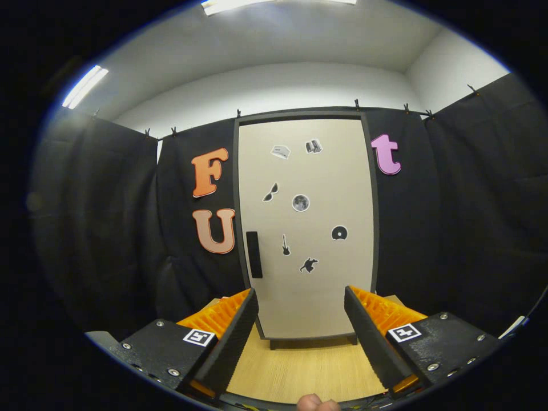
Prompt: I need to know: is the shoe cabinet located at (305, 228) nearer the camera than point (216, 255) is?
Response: yes

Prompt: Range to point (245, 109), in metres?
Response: 1.123m, roughly.

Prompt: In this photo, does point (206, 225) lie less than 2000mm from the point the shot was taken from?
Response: yes

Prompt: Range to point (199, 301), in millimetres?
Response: Roughly 1013mm from the viewpoint.

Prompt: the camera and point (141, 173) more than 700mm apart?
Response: yes

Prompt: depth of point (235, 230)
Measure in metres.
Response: The camera is 0.960m from point (235, 230).

